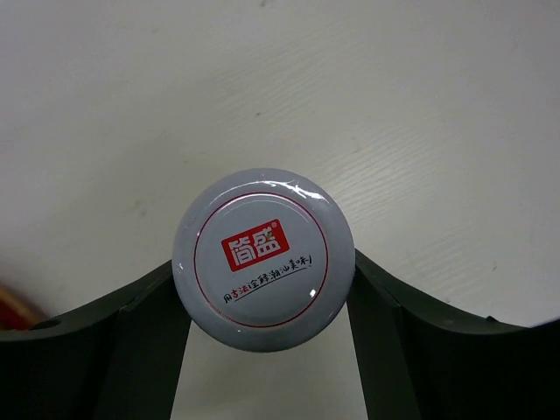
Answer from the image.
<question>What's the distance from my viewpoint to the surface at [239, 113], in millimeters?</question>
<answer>247 millimeters</answer>
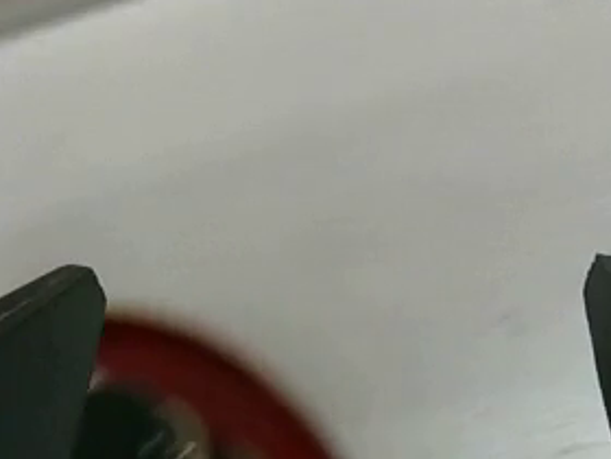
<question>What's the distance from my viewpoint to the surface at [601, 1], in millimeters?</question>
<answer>408 millimeters</answer>
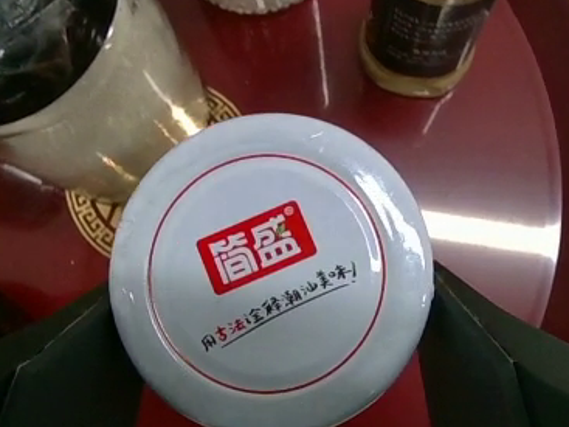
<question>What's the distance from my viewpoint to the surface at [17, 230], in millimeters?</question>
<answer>220 millimeters</answer>
